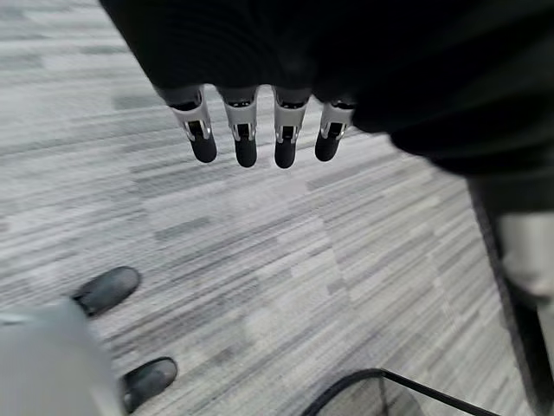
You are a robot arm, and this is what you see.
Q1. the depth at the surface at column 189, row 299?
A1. 59.6 centimeters.

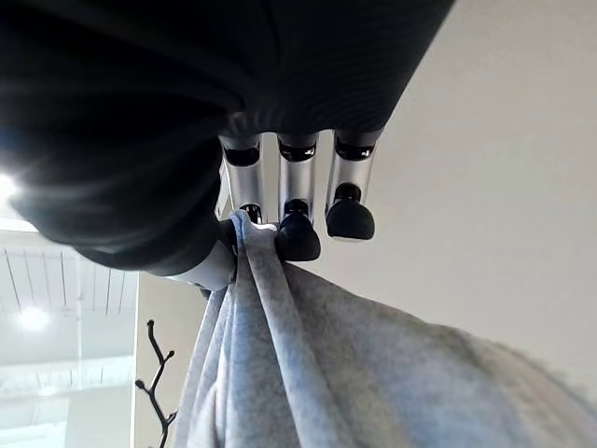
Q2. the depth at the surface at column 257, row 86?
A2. 6.2 centimeters.

